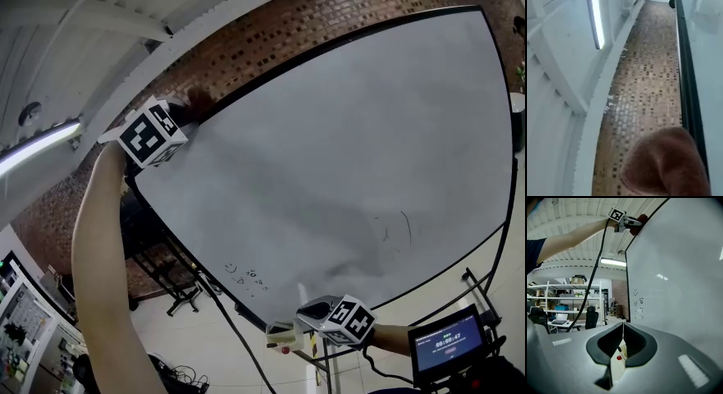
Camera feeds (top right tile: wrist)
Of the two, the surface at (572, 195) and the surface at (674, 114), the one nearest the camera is the surface at (572, 195).
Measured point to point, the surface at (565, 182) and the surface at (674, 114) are 4.8 feet apart.
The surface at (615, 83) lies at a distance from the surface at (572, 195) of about 4.6 feet.
